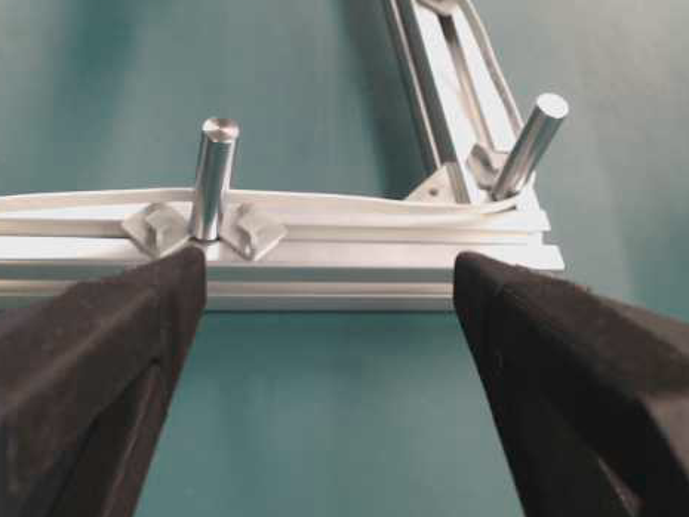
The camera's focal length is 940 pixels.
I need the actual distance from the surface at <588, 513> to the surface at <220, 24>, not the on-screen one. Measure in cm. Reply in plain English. The distance from the surface at <588, 513> to the surface at <220, 24> is 38.1 centimeters.
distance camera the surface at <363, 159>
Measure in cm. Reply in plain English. The scene depth at the surface at <363, 159> is 42.7 centimeters.
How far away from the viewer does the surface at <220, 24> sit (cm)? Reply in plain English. The z-distance from the camera to the surface at <220, 24> is 46.3 centimeters.
